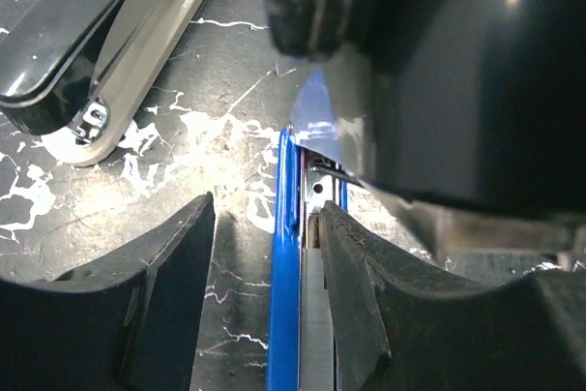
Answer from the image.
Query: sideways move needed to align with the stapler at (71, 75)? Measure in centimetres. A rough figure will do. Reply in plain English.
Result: The horizontal offset in the image from the tool tip to the stapler at (71, 75) is 7 centimeters left.
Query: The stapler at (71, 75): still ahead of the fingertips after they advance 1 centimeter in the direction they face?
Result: Yes
